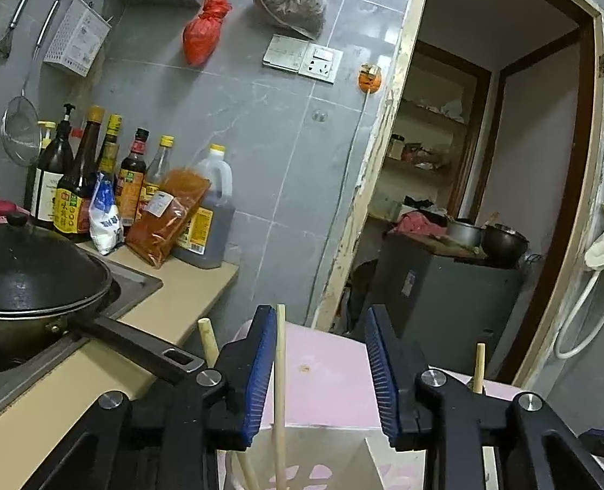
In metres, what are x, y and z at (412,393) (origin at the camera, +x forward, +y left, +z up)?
(0.075, -0.028, -0.038)

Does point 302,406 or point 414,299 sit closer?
point 302,406

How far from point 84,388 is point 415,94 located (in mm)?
2254

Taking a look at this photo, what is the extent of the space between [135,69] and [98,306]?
2.062 feet

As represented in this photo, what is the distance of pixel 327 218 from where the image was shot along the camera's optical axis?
2.469 ft

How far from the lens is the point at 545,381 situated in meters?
0.811

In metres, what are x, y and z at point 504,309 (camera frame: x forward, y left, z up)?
(1.194, -0.850, -0.282)

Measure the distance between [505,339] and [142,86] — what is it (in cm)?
157.5

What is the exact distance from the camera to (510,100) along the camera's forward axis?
1.563 m

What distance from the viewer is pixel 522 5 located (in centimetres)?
102.9

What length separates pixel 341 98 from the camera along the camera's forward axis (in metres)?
0.699

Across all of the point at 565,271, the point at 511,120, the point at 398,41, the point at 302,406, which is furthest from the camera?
the point at 511,120

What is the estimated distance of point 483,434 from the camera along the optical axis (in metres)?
0.062

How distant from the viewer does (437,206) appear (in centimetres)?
203.9

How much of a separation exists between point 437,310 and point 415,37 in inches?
36.96

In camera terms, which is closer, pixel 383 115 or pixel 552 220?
pixel 383 115

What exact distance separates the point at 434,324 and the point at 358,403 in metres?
0.946

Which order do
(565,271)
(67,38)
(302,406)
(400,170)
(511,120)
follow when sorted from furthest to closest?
(400,170), (511,120), (565,271), (67,38), (302,406)

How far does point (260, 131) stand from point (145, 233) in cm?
33.6

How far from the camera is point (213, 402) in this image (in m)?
0.076

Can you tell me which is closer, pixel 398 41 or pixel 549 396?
pixel 398 41

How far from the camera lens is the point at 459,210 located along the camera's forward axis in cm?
191.4

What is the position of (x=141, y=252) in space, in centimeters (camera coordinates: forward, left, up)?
(60.2, 31.6, -1.8)
